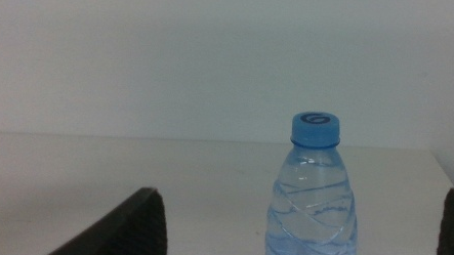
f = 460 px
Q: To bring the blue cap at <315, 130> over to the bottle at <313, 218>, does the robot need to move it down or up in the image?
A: down
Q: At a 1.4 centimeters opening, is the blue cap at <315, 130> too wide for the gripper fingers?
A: yes
